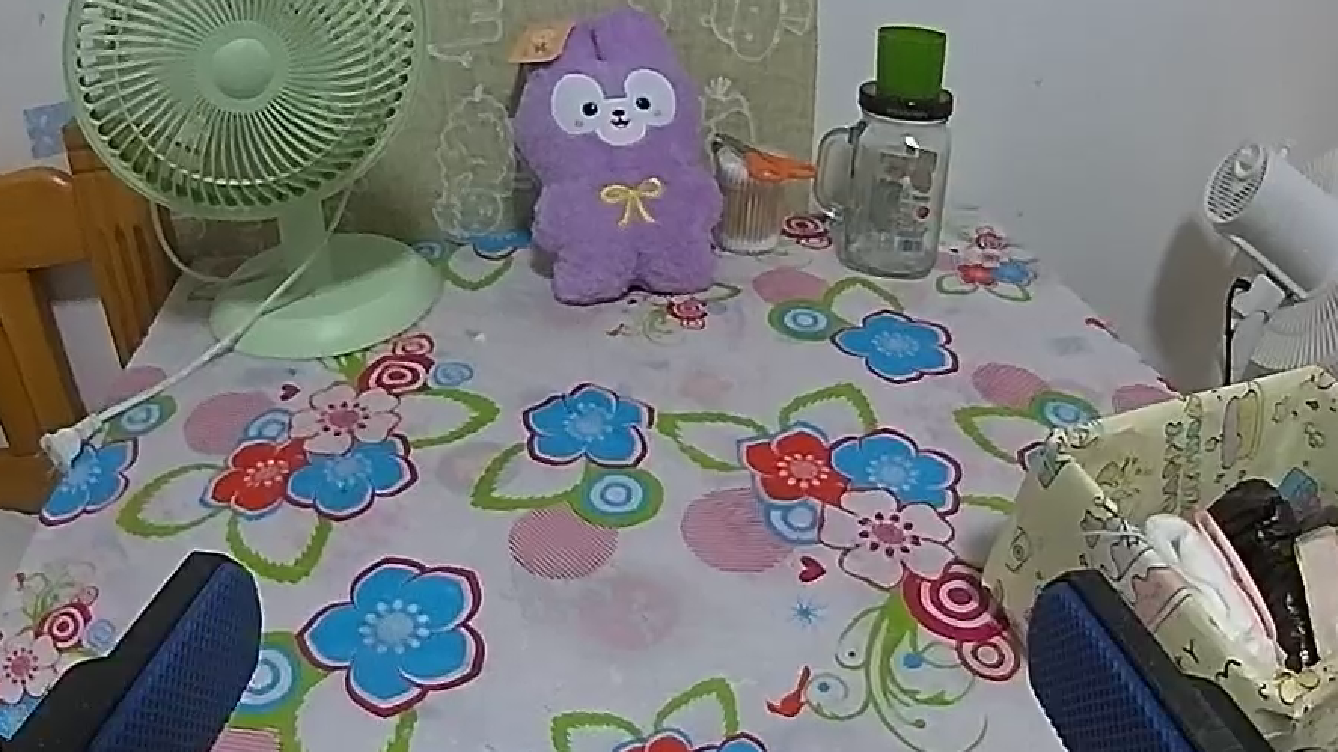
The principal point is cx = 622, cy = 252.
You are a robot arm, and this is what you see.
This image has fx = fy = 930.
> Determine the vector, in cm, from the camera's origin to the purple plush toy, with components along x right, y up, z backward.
(-2.2, 12.4, -66.2)
